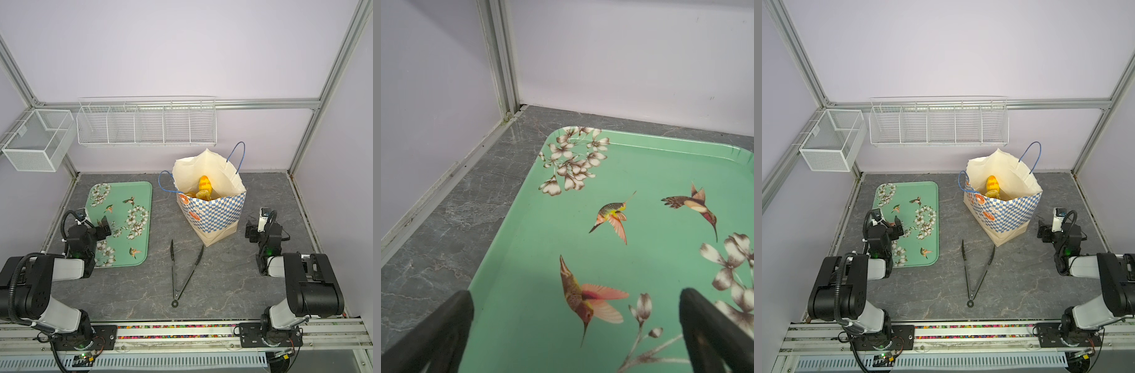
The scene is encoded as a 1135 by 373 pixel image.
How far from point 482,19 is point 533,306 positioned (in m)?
0.425

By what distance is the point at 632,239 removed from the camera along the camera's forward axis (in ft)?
0.709

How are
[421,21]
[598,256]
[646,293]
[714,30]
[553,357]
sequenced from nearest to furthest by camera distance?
1. [553,357]
2. [646,293]
3. [598,256]
4. [421,21]
5. [714,30]

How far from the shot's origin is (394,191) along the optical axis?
0.279m

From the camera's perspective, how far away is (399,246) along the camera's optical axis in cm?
22.2

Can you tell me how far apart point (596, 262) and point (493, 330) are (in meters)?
0.099

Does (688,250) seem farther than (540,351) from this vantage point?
Yes

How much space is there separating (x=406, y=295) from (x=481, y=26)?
1.303 feet

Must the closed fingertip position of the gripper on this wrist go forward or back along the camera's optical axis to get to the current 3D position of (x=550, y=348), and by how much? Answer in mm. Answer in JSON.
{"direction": "forward", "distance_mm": 62}

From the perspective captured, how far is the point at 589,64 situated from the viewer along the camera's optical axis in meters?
0.390

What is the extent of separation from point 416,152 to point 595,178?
0.254 m

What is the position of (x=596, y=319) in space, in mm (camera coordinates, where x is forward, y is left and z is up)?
(168, -23, -100)

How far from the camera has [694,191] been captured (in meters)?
0.262

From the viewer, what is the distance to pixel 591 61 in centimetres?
38.6

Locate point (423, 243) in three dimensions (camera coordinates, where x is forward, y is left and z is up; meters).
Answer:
(0.225, 0.151, -0.056)

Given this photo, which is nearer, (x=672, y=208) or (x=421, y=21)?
(x=672, y=208)

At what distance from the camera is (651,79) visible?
37.6cm

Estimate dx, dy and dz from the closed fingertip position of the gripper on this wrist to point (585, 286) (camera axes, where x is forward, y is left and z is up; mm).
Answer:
(91, -15, -33)

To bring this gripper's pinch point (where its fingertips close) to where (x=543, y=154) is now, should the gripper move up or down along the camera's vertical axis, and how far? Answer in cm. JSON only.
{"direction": "up", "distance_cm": 9.2}

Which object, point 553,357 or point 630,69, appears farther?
point 630,69

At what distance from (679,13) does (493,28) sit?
30.9 centimetres

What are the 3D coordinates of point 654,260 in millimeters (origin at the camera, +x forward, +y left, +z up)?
(201, -84, -66)

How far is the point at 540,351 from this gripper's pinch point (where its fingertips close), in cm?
9.0

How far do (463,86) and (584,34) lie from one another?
0.223 m

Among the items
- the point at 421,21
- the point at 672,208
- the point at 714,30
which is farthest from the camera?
the point at 714,30

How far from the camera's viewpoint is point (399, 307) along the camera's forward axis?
183 millimetres

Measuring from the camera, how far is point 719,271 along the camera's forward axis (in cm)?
19.2
